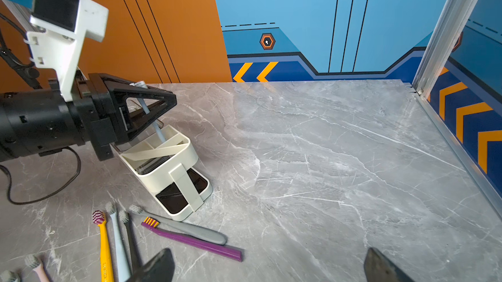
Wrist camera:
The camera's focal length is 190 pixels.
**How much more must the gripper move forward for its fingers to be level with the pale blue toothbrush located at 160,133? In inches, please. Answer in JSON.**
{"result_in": 8.5}

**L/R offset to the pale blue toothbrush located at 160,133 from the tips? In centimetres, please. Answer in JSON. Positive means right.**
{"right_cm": -17.3}

